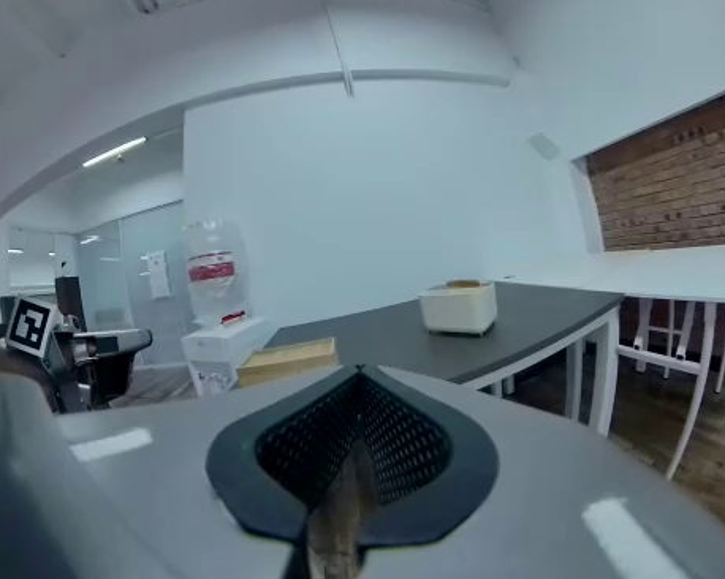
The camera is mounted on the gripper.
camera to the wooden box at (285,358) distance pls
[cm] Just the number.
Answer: 51.8
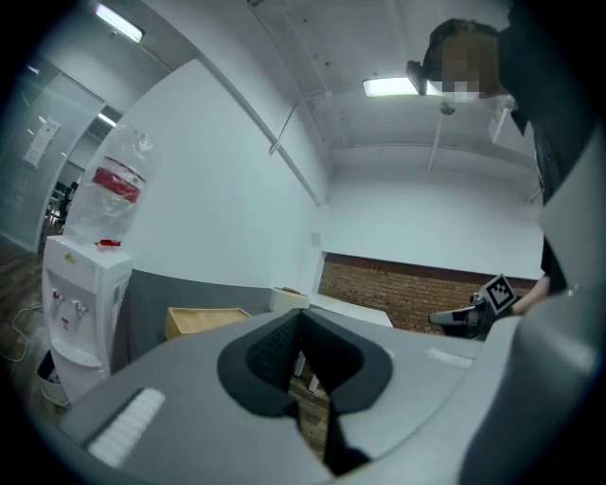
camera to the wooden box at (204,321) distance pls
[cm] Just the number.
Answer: 25.8
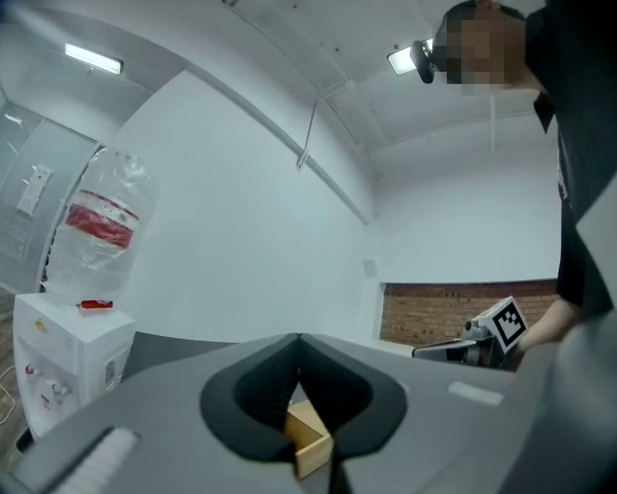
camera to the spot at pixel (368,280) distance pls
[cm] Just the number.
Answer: 173.6
